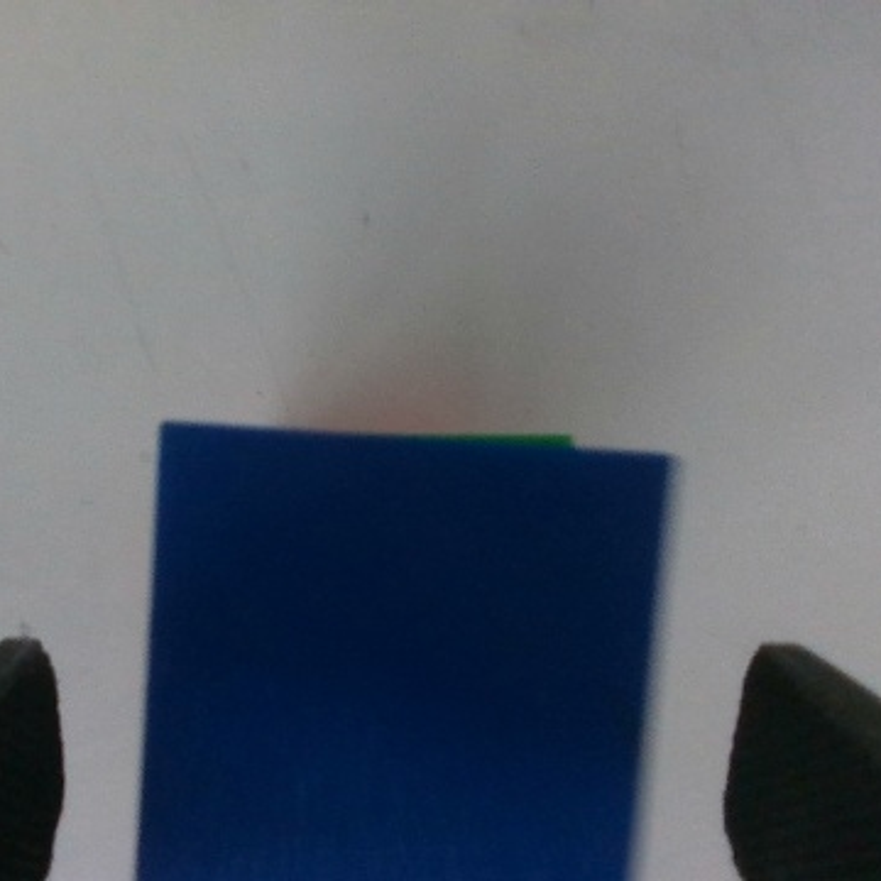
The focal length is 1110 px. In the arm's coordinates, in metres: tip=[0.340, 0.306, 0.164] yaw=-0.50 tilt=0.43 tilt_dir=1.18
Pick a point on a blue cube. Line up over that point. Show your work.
Blue cube: at (400, 649)
Spot straight below the gripper: (388, 681)
Offset right in the picture ~ 0.001 m
Offset up in the picture ~ 0.004 m
Picture right, in the arm's axes = (cos(yaw), sin(yaw)) = (cos(-0.50), sin(-0.50)) = (0.878, -0.479)
Picture up, in the arm's axes = (-sin(yaw), cos(yaw)) = (0.479, 0.878)
Move = offset right * picture right + offset up * picture up = 0.001 * (0.878, -0.479) + 0.004 * (0.479, 0.878) = (0.003, 0.003) m
New position = tip + move = (0.340, 0.306) + (0.003, 0.003) = (0.343, 0.309) m
Length of the move = sqrt(0.003**2 + 0.003**2) = 0.004 m
Lined up before the move (within 0.02 m)? 0.004 < 0.02, so yes
